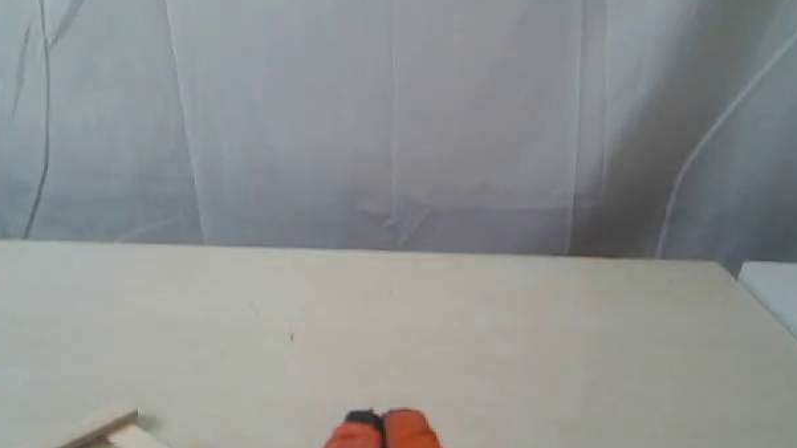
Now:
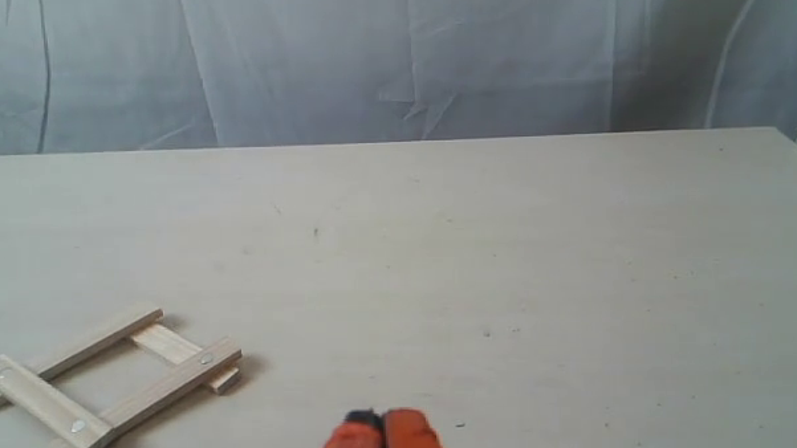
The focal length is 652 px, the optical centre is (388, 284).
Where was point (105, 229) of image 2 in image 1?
[88, 321]
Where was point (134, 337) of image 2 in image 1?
[109, 436]
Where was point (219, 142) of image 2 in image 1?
[205, 239]
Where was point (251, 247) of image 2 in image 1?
[229, 348]
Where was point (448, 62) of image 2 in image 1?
[425, 181]
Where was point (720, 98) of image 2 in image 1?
[670, 230]
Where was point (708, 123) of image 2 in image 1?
[659, 255]
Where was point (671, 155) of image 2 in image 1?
[624, 283]
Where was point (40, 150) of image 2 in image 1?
[27, 235]
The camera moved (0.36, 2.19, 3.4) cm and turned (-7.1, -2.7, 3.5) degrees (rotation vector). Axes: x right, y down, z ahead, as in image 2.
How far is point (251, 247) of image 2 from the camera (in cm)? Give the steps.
In image 1: (229, 348)
Lens distortion: small
Without the rotation = (229, 348) rotated by (7.1, 2.7, -3.5) degrees = (264, 275)
Parallax in y = 275 - 247 = 28 px
Pixels from centre = 275 - 284 = -9 px
Depth = (focal length * move down - pixels from centre * move ahead) / parallax = (652 * 2.19 - (-9) * 3.4) / 28 = (1427.88 - (-30.6)) / 28 = 1458.48 / 28 = 52.1 cm
